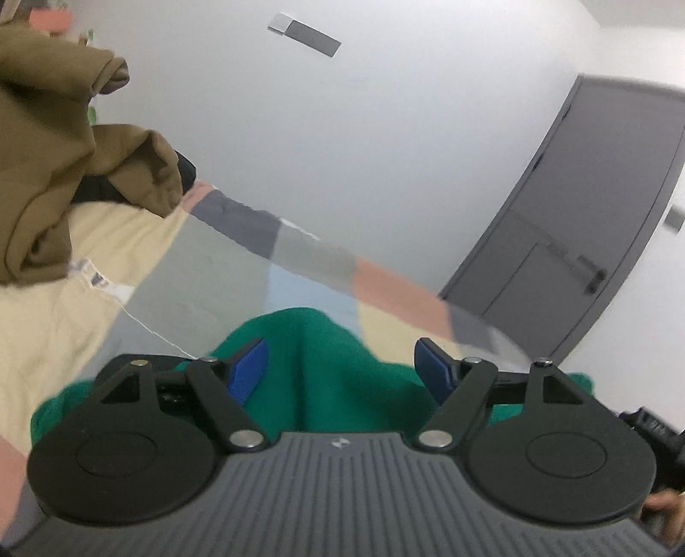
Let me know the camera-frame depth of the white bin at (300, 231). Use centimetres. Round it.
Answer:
I can't answer that: there isn't a white bin in the photo.
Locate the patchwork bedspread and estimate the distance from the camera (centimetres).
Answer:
(222, 274), 43 cm
